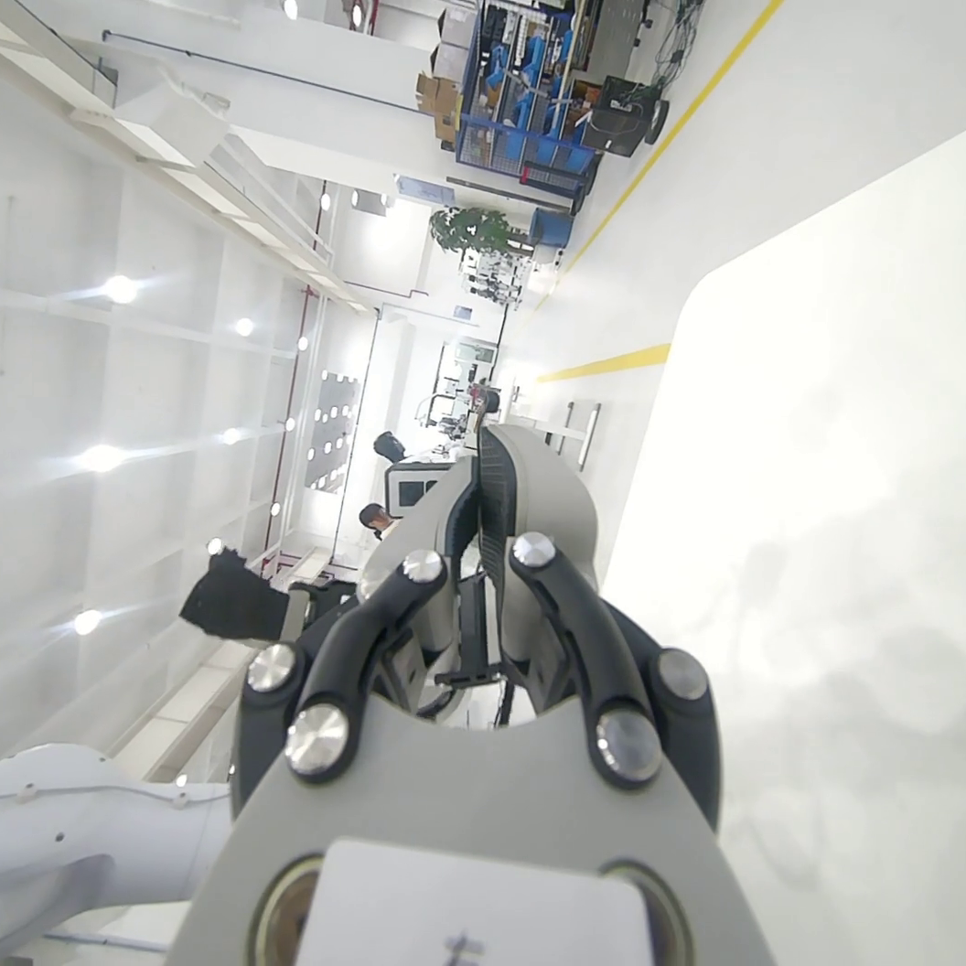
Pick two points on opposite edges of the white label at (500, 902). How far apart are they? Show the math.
Real span: about 3.6 cm
Edges: (313, 902), (643, 902)
Apparent span = 643 - 313 = 330 px
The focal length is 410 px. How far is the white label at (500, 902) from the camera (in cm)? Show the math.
Distance = focal length * real span / apparent span = 410 * 3.6 / 330 = 4.5 cm
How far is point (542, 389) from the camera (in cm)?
443.0
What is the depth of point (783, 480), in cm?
30.7
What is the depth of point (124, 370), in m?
4.124
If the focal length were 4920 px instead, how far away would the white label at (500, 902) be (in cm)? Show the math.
Distance = focal length * real span / apparent span = 4920 * 3.6 / 330 = 53.7 cm
